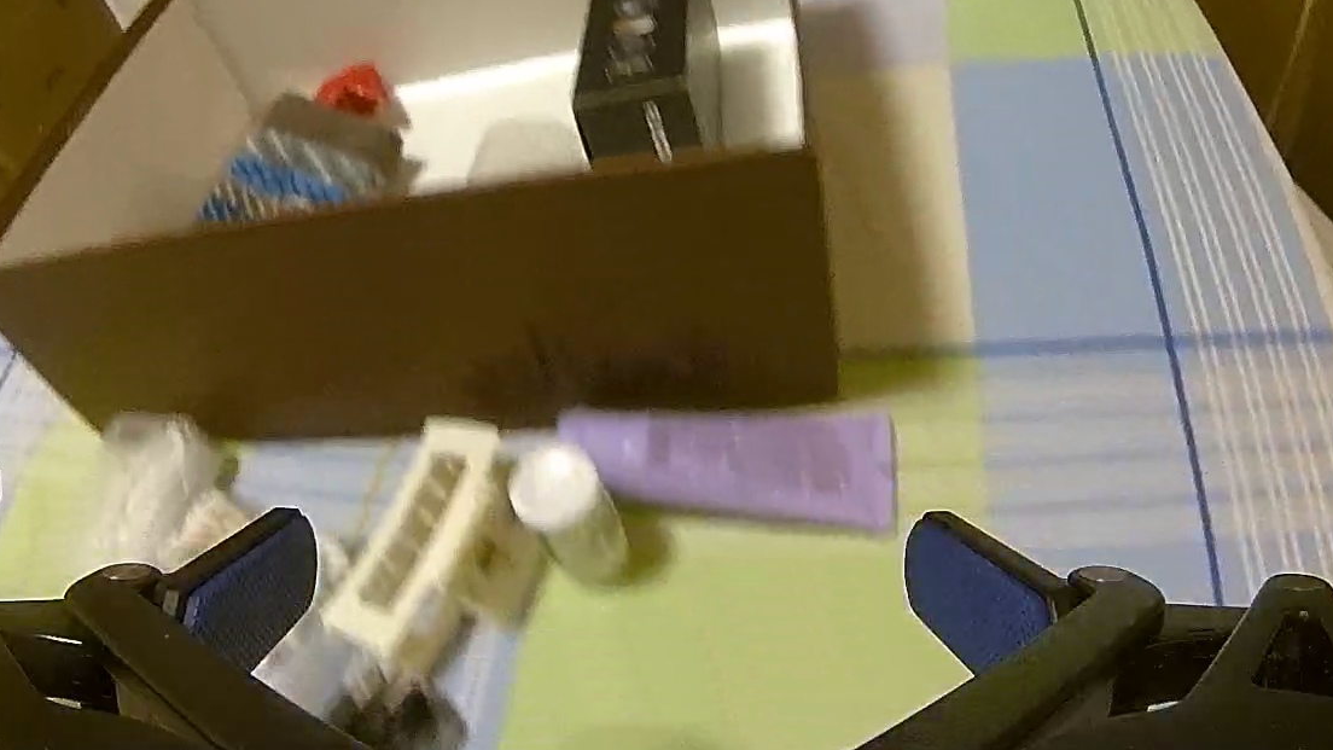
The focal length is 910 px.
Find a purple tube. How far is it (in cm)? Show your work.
Pixel: (764, 466)
Endpoints: (726, 512), (727, 414)
Apparent span = √((727 − 726)² + (512 − 414)²) = 98 px
True span ≈ 3.2 cm
Distance from the camera = focal length × true span / apparent span = 910 × 3.2 / 98 = 29.7 cm
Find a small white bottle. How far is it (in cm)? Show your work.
Pixel: (556, 493)
Endpoints: (545, 539), (603, 488)
Apparent span = √((603 − 545)² + (539 − 488)²) = 77 px
True span ≈ 2.3 cm
Distance from the camera = focal length × true span / apparent span = 910 × 2.3 / 77 = 27.2 cm
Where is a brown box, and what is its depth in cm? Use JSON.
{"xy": [636, 280], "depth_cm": 26.4}
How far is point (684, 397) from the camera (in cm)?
31.0
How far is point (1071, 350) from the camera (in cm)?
29.3
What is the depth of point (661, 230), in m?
0.25
